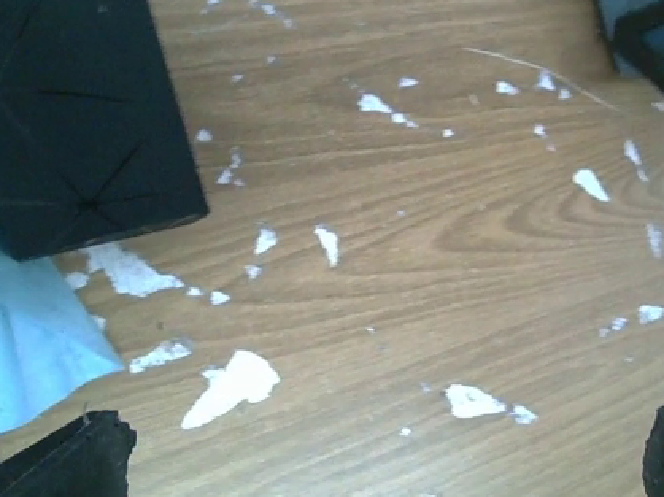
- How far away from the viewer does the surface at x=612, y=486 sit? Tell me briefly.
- 27.4 cm from the camera.
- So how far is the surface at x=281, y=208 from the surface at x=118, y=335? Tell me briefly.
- Around 6.9 cm.
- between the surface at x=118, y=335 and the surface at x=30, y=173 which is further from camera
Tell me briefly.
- The surface at x=118, y=335 is the farther one.
